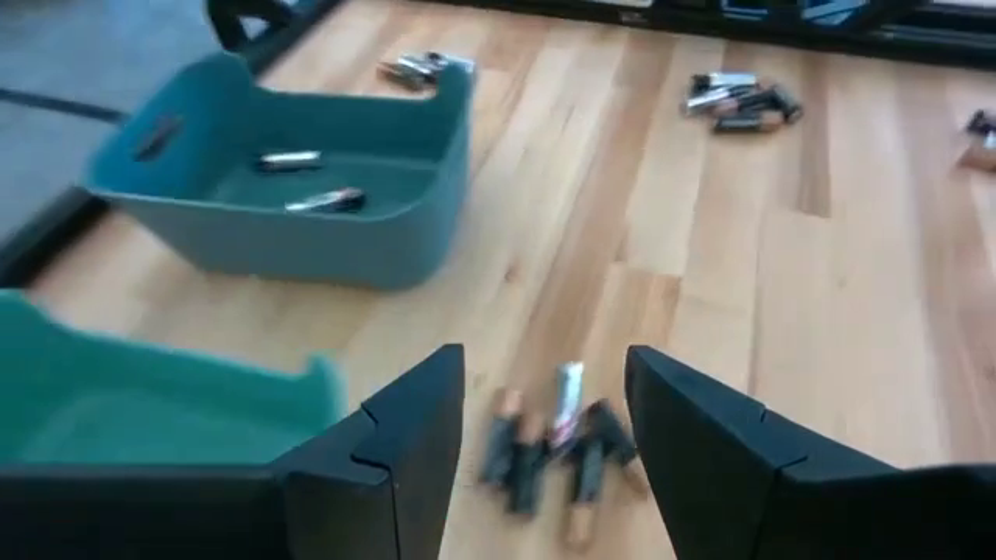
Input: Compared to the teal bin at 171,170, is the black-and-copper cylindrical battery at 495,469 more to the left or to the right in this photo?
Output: right
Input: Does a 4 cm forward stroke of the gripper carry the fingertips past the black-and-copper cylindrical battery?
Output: no
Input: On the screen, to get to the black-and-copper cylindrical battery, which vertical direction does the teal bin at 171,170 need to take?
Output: down
